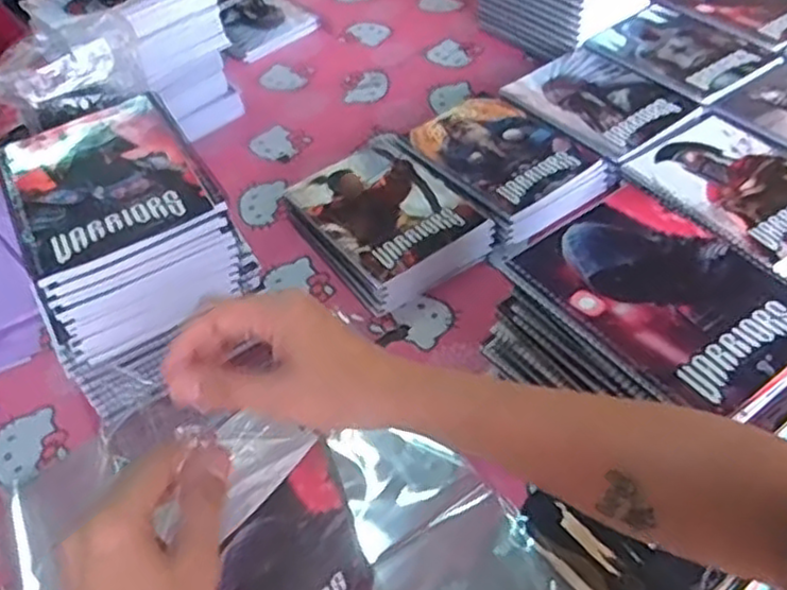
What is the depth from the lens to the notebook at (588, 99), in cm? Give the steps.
Edges: (500, 91), (700, 113)
Real size parallel to the image plane ≈ 25.6 cm
Apparent size = √((700 − 500)² + (113 − 91)²) = 201 px
Focal length ≈ 750 px
Depth = focal length × real size ÷ apparent size = 750 × 25.6 ÷ 201 = 95.5 cm
